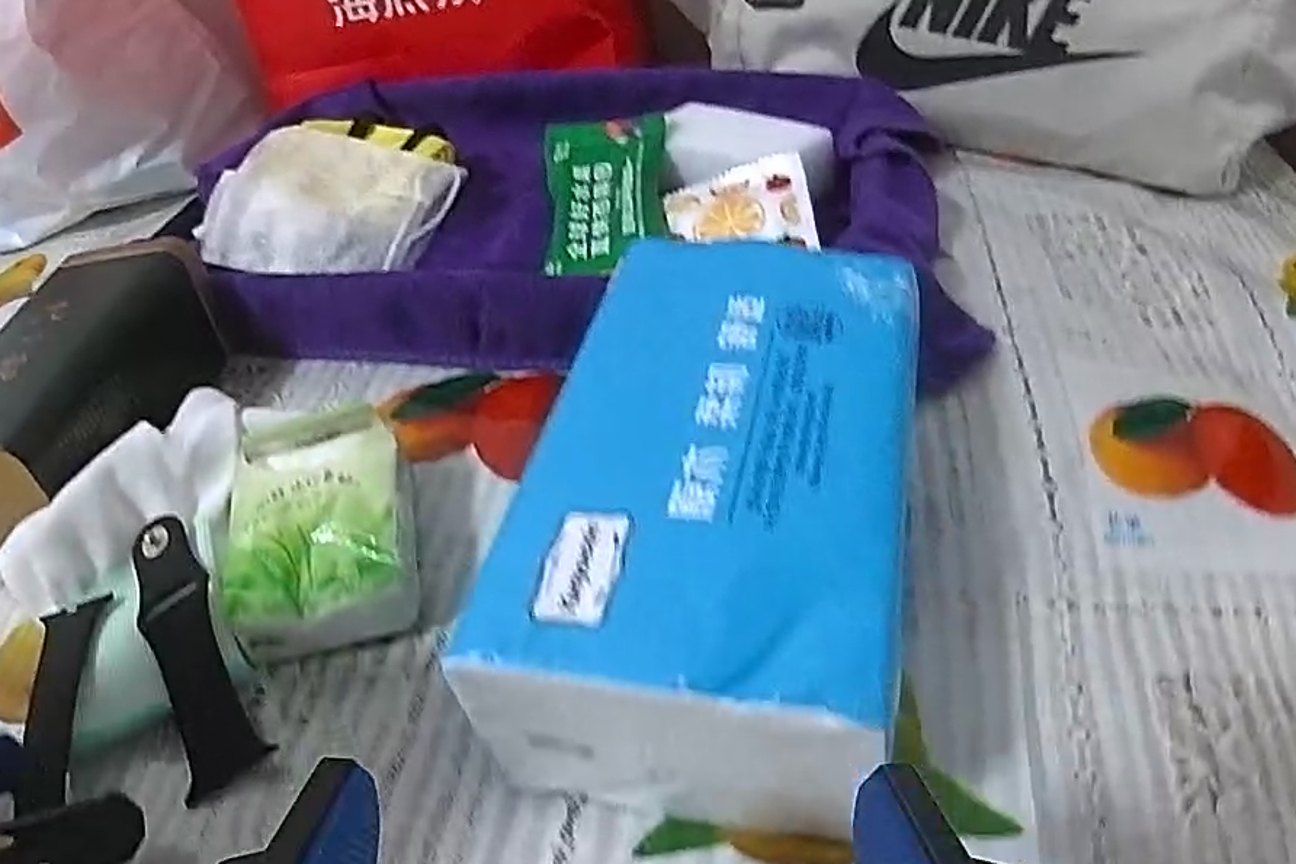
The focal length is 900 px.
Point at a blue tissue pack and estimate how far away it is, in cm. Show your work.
Position in the image: (714, 504)
Edge pixels: (501, 519), (906, 546)
Size in pixels = sqrt((906 - 501)^2 + (546 - 519)^2) = 406 px
Actual size ≈ 8.5 cm
Distance = focal length * actual size / size in pixels = 900 * 8.5 / 406 = 18.8 cm
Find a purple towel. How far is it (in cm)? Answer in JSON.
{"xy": [365, 308], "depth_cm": 31.5}
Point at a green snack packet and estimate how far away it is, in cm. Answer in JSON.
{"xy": [605, 192], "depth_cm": 35.1}
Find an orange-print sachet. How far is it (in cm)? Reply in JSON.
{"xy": [743, 206], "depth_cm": 32.8}
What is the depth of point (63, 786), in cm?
21.3
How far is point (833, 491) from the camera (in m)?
0.18
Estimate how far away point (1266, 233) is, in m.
0.34
